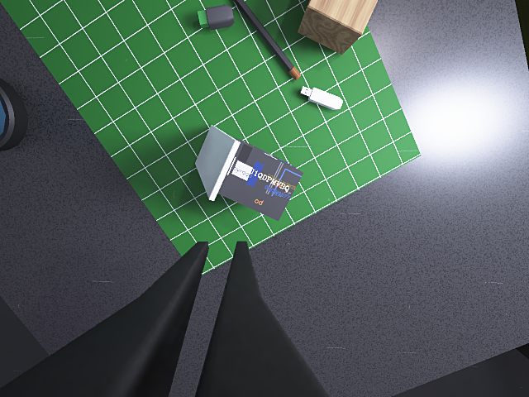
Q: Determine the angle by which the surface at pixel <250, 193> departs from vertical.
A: 90°
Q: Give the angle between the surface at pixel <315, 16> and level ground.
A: 90°
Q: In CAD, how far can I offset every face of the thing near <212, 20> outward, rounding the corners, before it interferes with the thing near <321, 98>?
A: 10.4 cm
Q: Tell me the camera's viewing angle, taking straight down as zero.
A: 13°
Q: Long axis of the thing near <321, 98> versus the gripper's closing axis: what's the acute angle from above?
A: 20°
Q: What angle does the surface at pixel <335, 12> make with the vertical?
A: 90°
